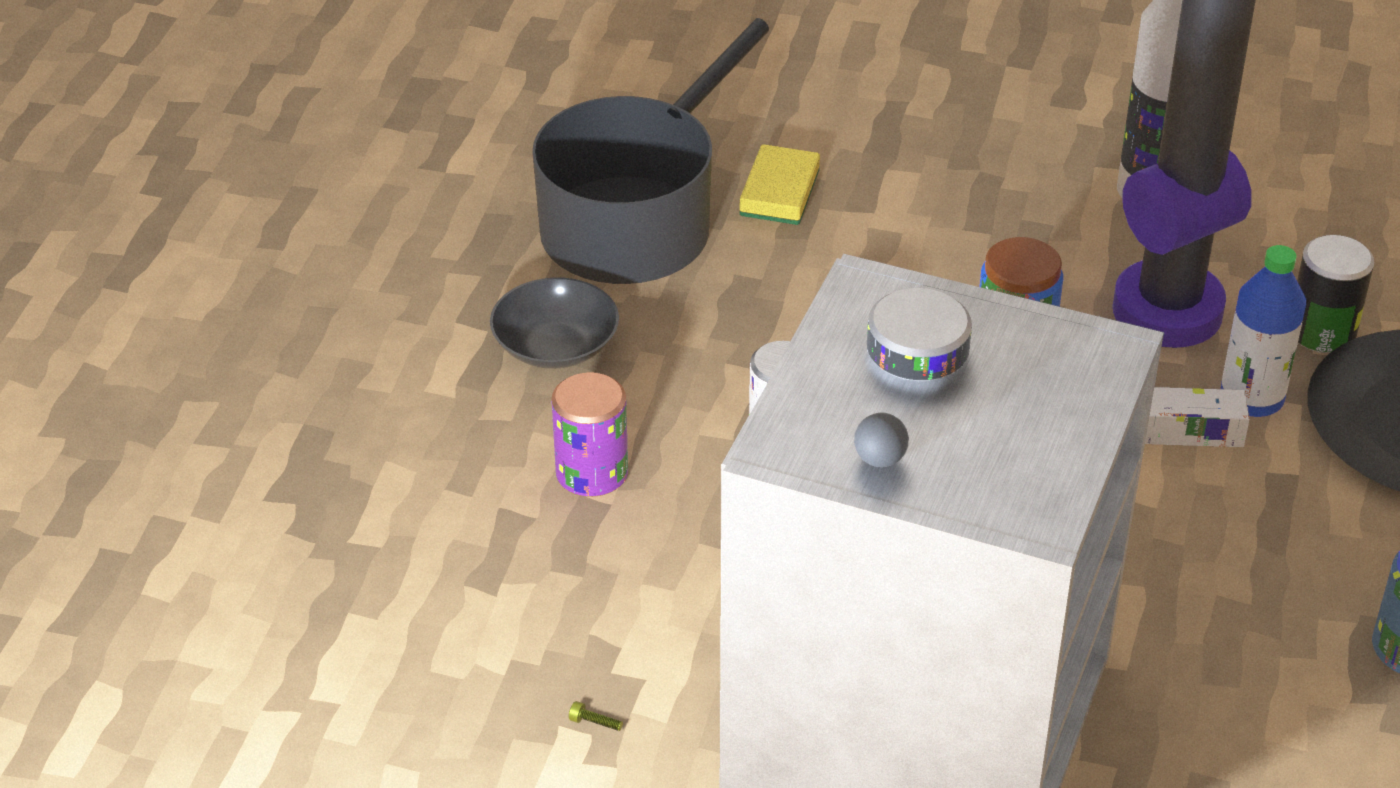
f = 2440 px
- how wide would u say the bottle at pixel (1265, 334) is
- roughly 0.2 feet
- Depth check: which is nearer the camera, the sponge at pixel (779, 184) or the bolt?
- the bolt
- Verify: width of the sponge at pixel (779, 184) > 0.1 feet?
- yep
